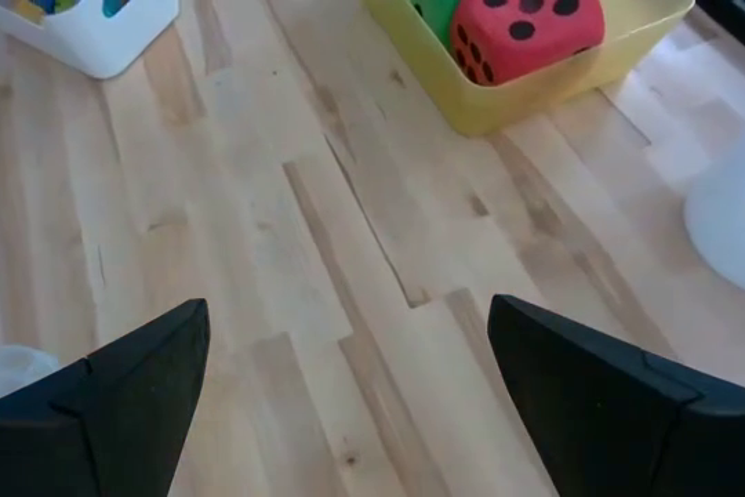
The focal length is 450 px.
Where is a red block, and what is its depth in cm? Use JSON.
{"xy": [515, 35], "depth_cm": 30.4}
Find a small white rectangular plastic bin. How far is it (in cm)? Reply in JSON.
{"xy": [97, 42], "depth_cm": 40.4}
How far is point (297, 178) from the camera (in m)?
0.374
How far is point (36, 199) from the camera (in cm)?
39.4
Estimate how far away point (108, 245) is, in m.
0.368
